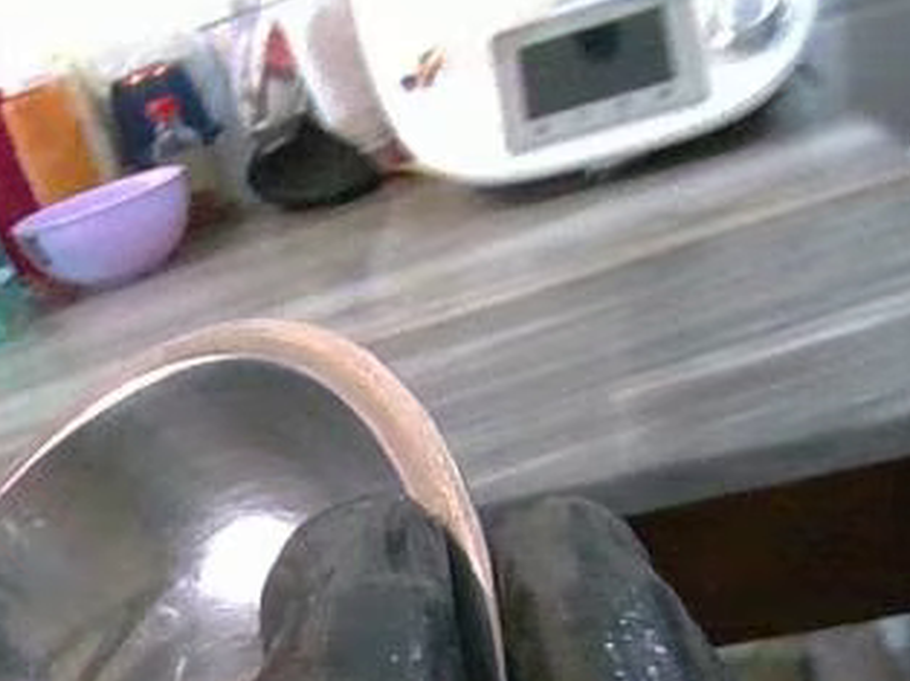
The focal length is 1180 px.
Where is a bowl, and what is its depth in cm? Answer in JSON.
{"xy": [105, 236], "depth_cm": 84.7}
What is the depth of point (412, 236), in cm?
71.8
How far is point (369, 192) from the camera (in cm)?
88.3
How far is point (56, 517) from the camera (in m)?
0.180
